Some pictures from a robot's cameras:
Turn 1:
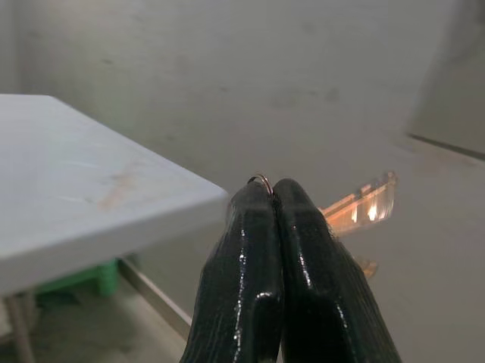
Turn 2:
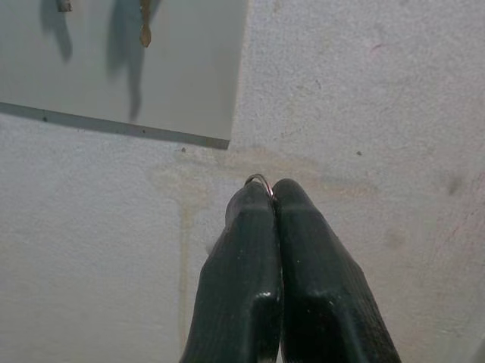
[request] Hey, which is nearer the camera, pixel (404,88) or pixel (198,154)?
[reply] pixel (404,88)
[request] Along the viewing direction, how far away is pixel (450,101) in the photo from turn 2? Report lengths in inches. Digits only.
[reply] 8.4
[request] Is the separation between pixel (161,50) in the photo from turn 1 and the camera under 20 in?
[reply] No
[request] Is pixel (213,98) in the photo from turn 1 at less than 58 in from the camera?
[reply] Yes
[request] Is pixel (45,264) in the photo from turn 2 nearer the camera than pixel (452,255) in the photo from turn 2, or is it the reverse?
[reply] pixel (452,255) in the photo from turn 2
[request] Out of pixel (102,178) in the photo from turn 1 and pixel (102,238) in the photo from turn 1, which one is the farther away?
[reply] pixel (102,178) in the photo from turn 1
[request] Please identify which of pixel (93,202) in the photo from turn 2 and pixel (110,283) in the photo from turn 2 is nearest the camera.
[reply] pixel (93,202) in the photo from turn 2
